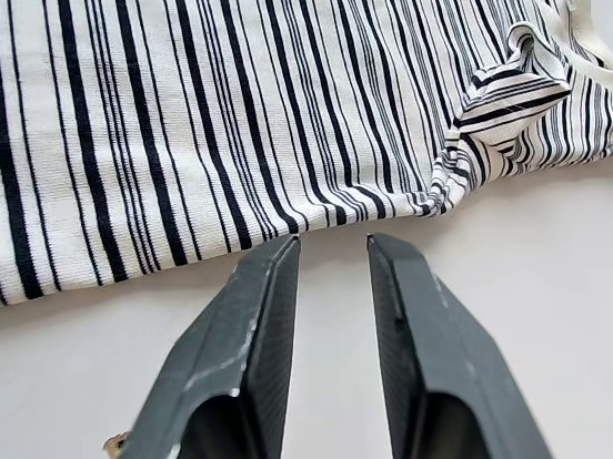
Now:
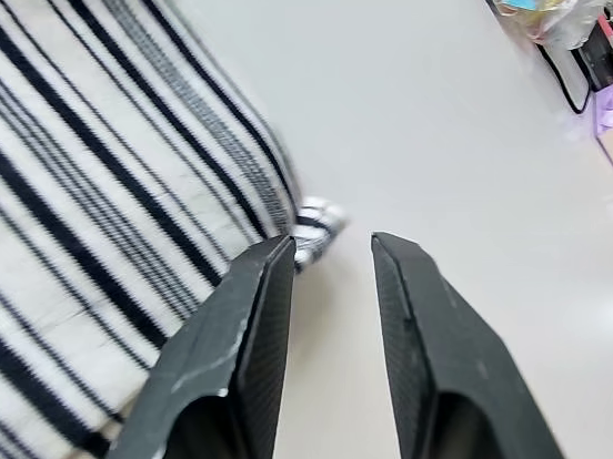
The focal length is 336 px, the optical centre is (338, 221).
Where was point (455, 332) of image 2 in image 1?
on the gripper
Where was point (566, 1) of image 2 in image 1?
out of view
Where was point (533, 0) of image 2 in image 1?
out of view
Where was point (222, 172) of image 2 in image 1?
moved
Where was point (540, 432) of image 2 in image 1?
on the gripper
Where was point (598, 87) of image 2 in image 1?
out of view
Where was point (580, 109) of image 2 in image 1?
out of view
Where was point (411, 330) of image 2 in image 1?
on the gripper
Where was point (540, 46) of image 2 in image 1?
out of view
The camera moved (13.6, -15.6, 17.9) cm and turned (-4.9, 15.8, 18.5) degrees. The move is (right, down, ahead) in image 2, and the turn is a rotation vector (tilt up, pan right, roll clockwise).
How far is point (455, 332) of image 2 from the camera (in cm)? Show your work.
Same point in image 1: it moves with the camera, so can't triangulate
Estimated depth ~ 6.0 cm
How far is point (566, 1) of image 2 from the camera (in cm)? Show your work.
Same point in image 1: out of view, so can't triangulate
Estimated depth ~ 38.6 cm
